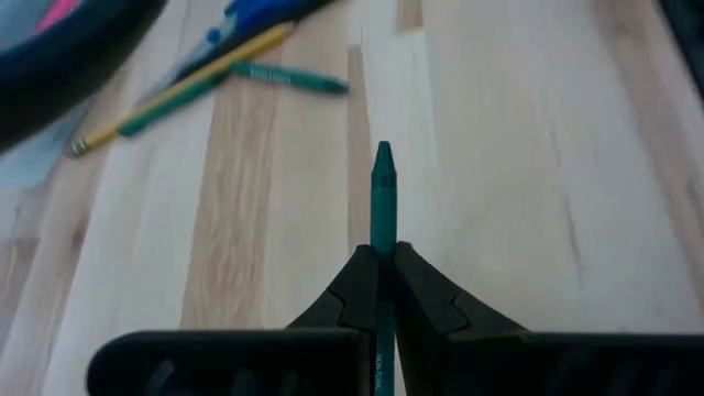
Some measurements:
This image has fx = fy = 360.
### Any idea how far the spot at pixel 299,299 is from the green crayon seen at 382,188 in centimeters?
8.6 centimeters

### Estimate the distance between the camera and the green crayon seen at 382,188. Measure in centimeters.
9.6 centimeters

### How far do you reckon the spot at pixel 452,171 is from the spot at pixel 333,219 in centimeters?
5.8 centimeters

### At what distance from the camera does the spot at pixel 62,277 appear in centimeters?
21.8 centimeters

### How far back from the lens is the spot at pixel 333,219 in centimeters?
16.8 centimeters

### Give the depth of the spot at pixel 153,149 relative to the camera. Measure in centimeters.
23.0 centimeters

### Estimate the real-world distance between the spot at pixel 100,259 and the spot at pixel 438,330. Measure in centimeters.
22.6 centimeters

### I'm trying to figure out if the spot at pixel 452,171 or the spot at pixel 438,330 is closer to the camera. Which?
The spot at pixel 438,330

